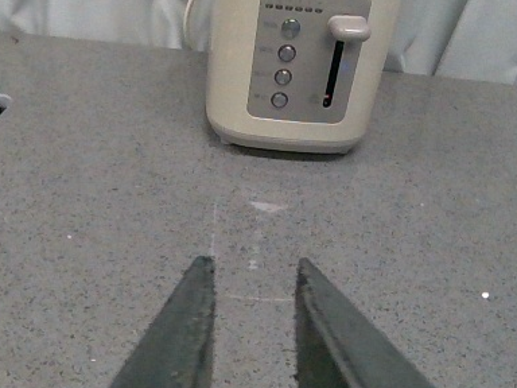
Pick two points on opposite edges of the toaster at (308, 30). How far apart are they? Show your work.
True size: about 14.7 cm
Endpoints: (213, 22), (391, 37)
Size in the image = sqrt((391 - 213)^2 + (37 - 22)^2) = 179 px
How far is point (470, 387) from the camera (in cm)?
30.5
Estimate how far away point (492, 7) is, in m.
0.628
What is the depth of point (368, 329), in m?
0.078
